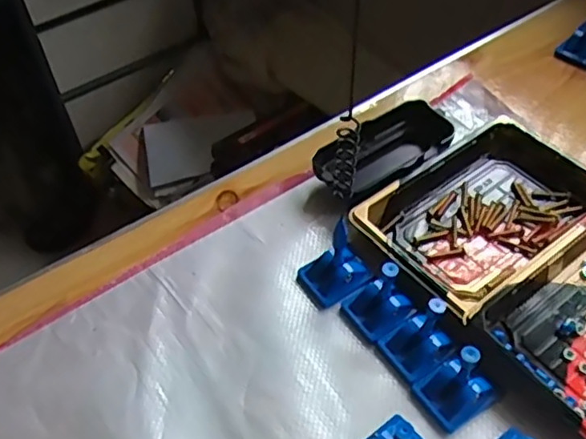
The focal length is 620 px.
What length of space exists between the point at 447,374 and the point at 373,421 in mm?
51

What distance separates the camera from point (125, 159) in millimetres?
1179

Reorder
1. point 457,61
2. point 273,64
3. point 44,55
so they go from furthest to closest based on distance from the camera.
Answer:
point 273,64, point 44,55, point 457,61

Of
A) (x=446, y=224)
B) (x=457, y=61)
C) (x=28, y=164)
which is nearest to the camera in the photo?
(x=446, y=224)

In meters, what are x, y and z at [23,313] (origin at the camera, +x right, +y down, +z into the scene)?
(-0.181, 0.063, 0.412)

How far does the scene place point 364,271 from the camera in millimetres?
417

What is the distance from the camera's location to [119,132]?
1195mm

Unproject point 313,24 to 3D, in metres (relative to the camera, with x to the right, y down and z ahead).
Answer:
(0.041, -0.385, 1.221)

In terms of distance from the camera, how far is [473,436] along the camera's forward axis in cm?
35.0

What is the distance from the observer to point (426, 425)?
35.5 centimetres

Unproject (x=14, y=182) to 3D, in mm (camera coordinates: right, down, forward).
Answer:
(-635, -85, 1390)

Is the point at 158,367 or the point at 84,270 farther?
the point at 84,270

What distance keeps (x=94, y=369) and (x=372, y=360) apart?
172 millimetres

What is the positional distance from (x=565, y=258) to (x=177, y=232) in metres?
0.270

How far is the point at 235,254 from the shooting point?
0.439 m

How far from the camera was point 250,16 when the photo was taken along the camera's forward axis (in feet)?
3.783

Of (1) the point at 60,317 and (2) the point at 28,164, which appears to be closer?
(1) the point at 60,317

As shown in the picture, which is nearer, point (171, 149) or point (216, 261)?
point (216, 261)

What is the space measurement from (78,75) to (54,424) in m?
0.906

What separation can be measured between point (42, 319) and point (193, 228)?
4.78 inches

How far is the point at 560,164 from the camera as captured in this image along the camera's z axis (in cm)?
46.4

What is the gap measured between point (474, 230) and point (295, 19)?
86.3cm

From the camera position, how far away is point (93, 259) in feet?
1.437
